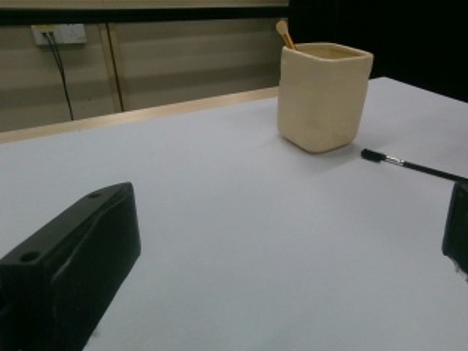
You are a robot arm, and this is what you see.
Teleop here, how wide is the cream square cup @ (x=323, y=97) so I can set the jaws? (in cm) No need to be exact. 10 centimetres
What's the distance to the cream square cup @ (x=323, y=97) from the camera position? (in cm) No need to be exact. 34 centimetres
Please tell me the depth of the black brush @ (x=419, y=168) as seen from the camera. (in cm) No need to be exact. 36 centimetres
